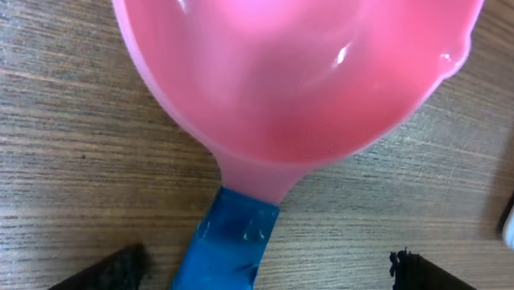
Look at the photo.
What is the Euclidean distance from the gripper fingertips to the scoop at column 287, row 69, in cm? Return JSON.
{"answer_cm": 6.0}
